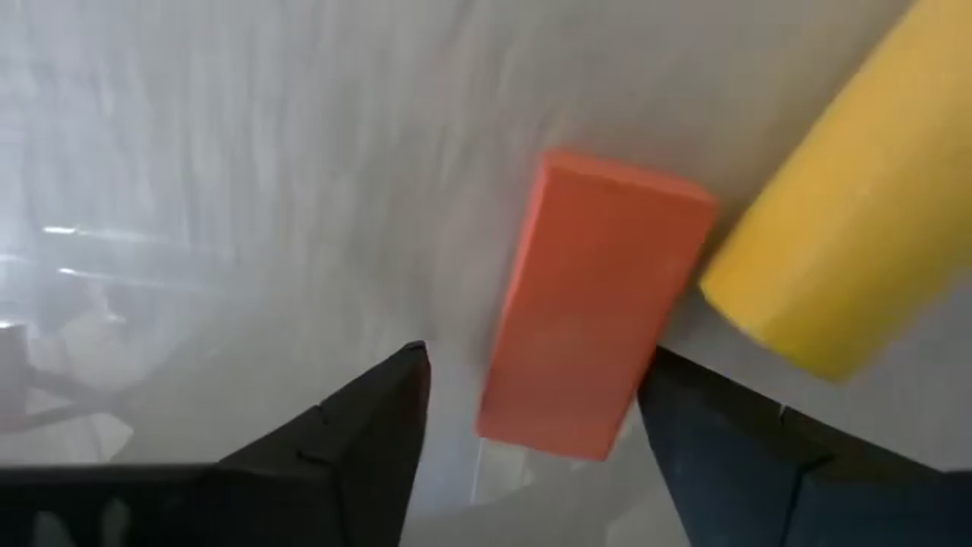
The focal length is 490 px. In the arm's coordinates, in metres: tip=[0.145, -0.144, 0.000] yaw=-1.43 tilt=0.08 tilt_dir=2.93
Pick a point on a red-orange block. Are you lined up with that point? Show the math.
Red-orange block: at (593, 322)
Spot straight below the gripper: (536, 363)
Error right in the image ≈ 0.009 m
Error up in the image ≈ 0.019 m
Image right, in the arm's axes = (cos(yaw), sin(yaw)) = (cos(-1.43), sin(-1.43)) = (0.140, -0.990)
Image up, in the arm's axes = (-sin(yaw), cos(yaw)) = (0.990, 0.140)
Move = error right × image right + error up × image up = 0.009 × (0.140, -0.990) + 0.019 × (0.990, 0.140) = (0.020, -0.006) m
New position = tip + move = (0.145, -0.144) + (0.020, -0.006) = (0.165, -0.150) m
Length of the move = √(0.020² + (-0.006)²) = 0.021 m
Lined up (within 0.02 m)? 0.021 ≥ 0.02, so no
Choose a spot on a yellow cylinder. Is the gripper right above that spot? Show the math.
Yellow cylinder: at (851, 228)
Spot straight below the gripper: (536, 363)
Error right in the image ≈ 0.042 m
Error up in the image ≈ 0.040 m
Image right, in the arm's axes = (cos(yaw), sin(yaw)) = (cos(-1.43), sin(-1.43)) = (0.140, -0.990)
Image up, in the arm's axes = (-sin(yaw), cos(yaw)) = (0.990, 0.140)
Move = error right × image right + error up × image up = 0.042 × (0.140, -0.990) + 0.040 × (0.990, 0.140) = (0.045, -0.036) m
New position = tip + move = (0.145, -0.144) + (0.045, -0.036) = (0.190, -0.180) m
Length of the move = √(0.045² + (-0.036)²) = 0.058 m
Lined up (within 0.02 m)? 0.058 ≥ 0.02, so no
